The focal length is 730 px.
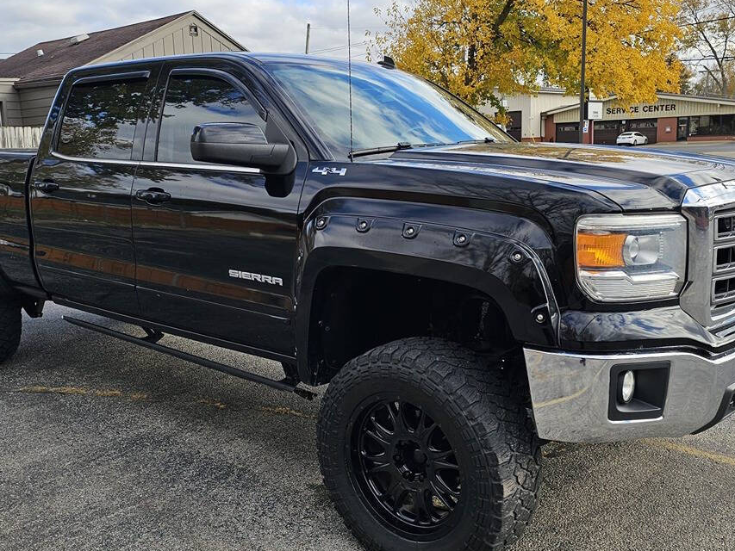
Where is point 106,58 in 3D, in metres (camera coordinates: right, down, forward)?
(-7.71, -6.40, 21.23)

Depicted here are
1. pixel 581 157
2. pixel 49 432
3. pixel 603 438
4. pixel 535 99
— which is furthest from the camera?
pixel 535 99

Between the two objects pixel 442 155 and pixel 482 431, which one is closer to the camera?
pixel 482 431

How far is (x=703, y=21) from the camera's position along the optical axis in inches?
2447

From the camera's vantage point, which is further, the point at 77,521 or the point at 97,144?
the point at 97,144

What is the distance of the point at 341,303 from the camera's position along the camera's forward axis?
3019 millimetres

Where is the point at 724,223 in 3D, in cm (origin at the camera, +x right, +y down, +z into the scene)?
(121, -18, 253)

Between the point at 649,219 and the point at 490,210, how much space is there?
0.50 metres

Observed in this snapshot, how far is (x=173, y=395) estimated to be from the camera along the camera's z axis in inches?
179

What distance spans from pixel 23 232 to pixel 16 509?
6.12 ft

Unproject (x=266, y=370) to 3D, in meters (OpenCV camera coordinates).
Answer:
(-0.67, 0.63, 4.85)

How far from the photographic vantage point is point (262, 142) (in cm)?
295

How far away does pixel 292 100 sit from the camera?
10.4 feet

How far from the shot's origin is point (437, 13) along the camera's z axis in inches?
832

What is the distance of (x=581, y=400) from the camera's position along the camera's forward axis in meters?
2.33

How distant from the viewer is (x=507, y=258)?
7.77 ft

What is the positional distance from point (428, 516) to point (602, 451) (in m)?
1.37

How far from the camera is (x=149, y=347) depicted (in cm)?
391

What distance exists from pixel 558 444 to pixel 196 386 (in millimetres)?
2280

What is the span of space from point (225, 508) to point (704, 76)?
266 feet

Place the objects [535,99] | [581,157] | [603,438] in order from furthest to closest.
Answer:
[535,99] > [581,157] > [603,438]

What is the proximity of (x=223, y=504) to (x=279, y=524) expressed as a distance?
309mm
